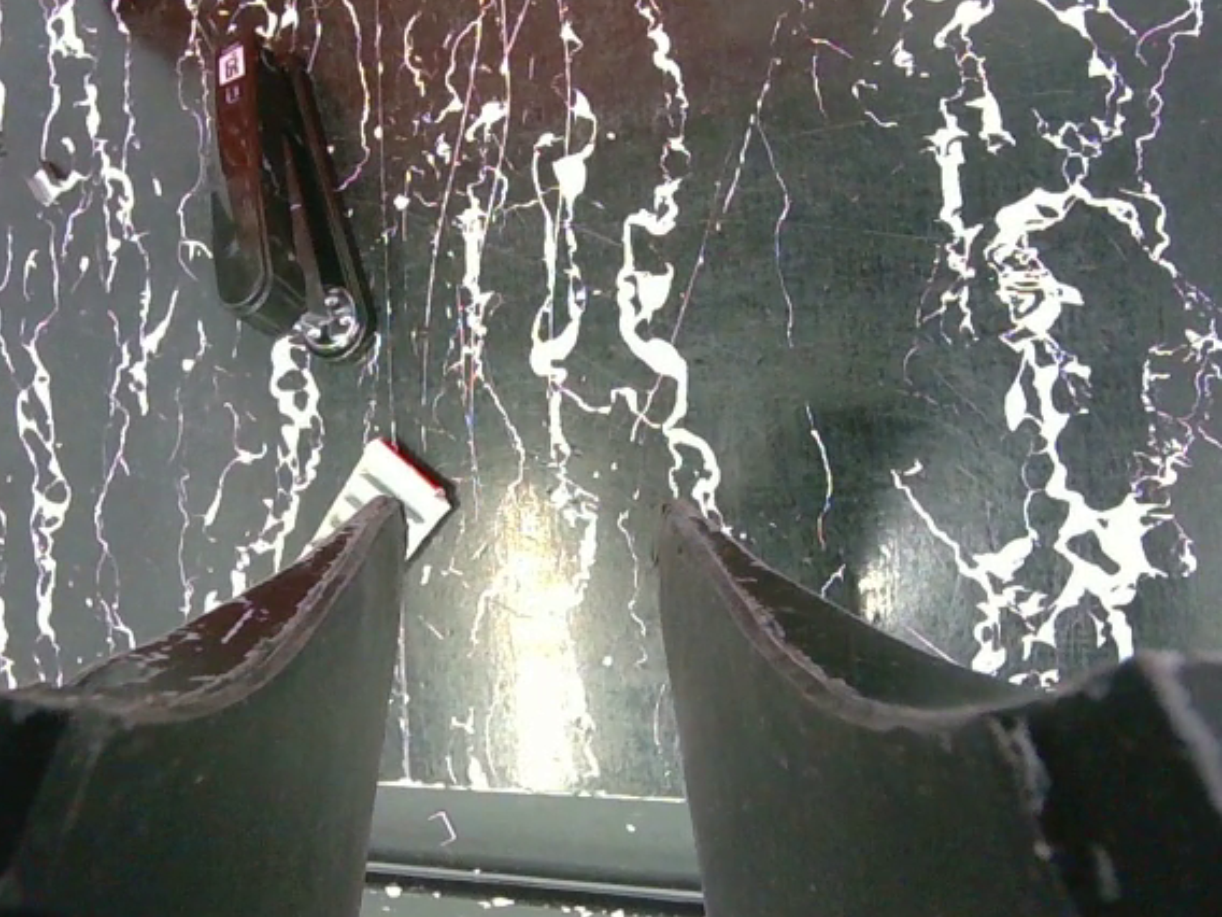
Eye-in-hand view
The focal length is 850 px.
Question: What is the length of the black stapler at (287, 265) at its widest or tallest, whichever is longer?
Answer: Roughly 14.0 cm.

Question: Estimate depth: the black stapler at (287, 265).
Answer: Roughly 33.2 cm.

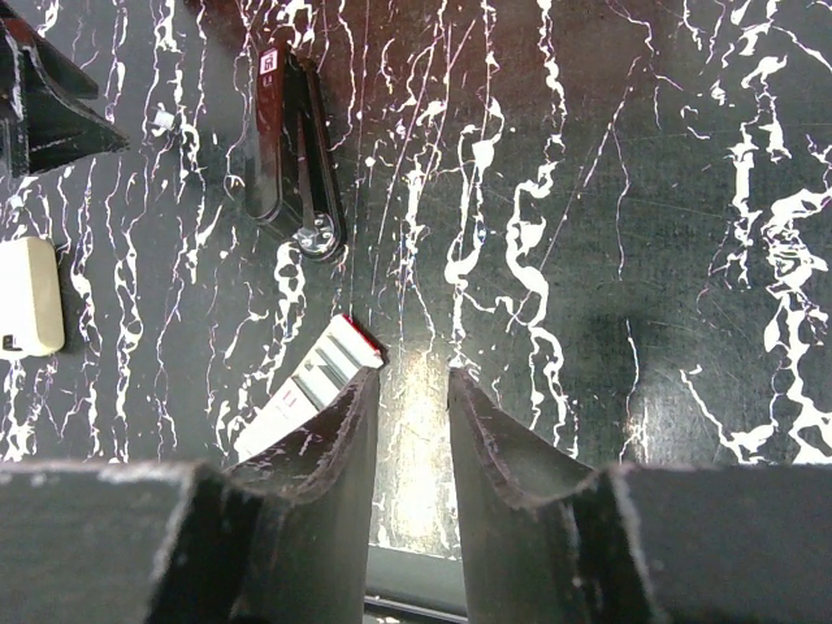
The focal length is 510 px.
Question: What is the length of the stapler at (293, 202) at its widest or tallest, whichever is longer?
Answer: Roughly 14.1 cm.

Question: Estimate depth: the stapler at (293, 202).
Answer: Roughly 30.4 cm.

